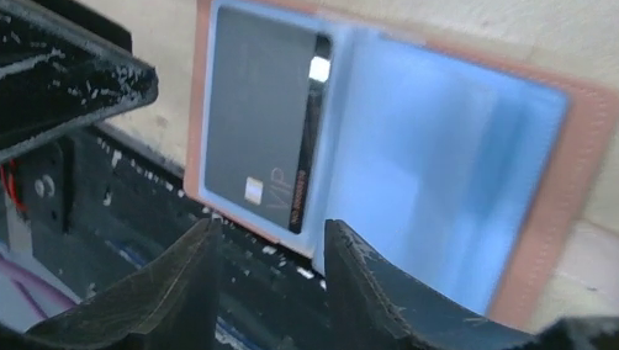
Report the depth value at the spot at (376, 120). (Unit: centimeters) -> The depth is 18.9 centimeters.
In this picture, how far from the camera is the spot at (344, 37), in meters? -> It's 0.186 meters away.
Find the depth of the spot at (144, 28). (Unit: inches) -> 9.9 inches or so.
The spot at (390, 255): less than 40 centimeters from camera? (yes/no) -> yes
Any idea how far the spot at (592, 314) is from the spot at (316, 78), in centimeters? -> About 12.0 centimeters apart.
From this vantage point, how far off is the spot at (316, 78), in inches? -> Roughly 7.8 inches.
